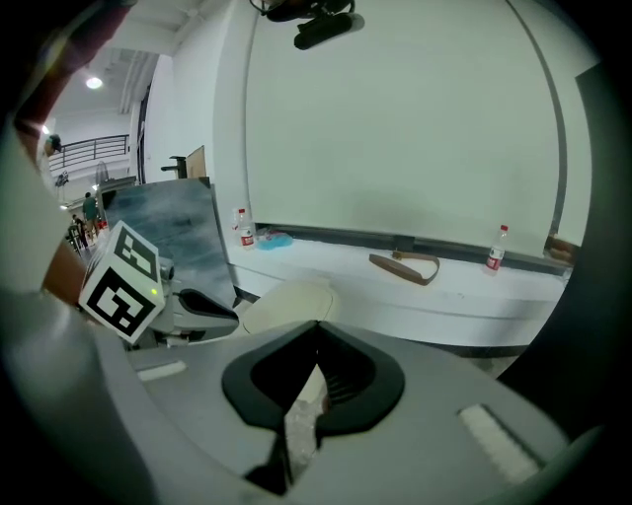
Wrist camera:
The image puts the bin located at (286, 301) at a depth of 0.390 m.
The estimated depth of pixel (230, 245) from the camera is 0.807 m.
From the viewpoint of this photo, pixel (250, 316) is 0.341 m away.
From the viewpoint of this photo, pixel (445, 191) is 0.474 m away.
